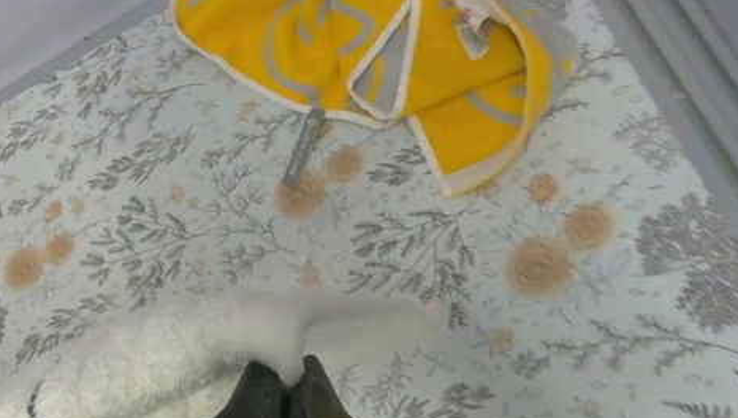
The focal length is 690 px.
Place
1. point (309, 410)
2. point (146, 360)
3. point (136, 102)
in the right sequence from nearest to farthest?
point (309, 410), point (146, 360), point (136, 102)

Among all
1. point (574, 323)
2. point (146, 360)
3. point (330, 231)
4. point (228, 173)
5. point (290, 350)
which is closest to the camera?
point (290, 350)

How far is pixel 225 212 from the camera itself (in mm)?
535

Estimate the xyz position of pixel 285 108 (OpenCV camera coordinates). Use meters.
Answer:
(-0.068, -0.079, 0.553)

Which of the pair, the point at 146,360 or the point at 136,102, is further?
the point at 136,102

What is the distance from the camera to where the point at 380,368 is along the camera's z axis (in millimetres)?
460

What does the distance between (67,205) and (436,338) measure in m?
0.345

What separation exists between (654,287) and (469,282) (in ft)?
0.365

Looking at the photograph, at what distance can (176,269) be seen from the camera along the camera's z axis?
52.9 centimetres

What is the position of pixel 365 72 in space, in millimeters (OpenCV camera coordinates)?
(-5, -102, 531)

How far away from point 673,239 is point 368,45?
0.253m

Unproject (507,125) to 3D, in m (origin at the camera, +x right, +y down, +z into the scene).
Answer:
(0.093, -0.056, 0.491)

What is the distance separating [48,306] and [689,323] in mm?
478

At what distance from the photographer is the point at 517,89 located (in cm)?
49.6

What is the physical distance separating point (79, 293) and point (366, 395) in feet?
0.860

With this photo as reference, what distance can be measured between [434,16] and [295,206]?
169 mm

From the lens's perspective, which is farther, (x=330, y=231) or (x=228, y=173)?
(x=228, y=173)

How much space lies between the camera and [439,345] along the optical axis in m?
0.456

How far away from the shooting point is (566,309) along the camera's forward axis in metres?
0.444

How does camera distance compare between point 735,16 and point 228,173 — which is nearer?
point 735,16

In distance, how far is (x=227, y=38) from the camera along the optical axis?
0.579m

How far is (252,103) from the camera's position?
1.850ft

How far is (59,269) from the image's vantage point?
56.0 cm
